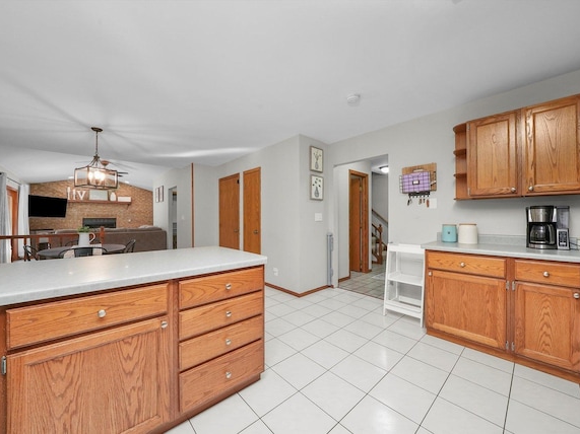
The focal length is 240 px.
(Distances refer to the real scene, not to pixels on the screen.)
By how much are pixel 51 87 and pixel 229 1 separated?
2.12 meters

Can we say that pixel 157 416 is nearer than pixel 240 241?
Yes

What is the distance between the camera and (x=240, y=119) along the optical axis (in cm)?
305

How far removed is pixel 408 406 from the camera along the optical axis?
1.51 meters

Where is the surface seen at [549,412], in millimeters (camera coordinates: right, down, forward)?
(1542, 1168, 1475)

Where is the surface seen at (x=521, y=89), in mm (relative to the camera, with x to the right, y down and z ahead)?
(2205, -1219, 2350)

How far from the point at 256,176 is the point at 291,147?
1.00 metres

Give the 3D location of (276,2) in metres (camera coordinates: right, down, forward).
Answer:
(-0.08, -1.27, 1.40)

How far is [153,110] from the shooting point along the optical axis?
109 inches

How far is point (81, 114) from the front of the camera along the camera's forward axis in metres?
2.79

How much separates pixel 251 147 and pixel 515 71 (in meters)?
3.39

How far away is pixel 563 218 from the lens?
2144mm

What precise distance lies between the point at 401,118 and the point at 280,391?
10.4 feet

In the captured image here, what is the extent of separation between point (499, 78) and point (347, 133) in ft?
5.56

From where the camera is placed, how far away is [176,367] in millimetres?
1274

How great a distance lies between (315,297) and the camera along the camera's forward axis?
11.6ft

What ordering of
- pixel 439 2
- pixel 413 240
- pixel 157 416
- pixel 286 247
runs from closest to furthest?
1. pixel 157 416
2. pixel 439 2
3. pixel 413 240
4. pixel 286 247

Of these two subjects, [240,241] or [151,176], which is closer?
[240,241]

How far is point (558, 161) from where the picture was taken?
2.00 metres

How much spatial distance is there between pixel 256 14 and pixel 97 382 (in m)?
2.17

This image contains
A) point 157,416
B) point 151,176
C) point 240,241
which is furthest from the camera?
point 151,176

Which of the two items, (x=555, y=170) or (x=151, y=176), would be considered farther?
(x=151, y=176)

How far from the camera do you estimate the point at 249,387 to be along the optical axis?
1642 mm
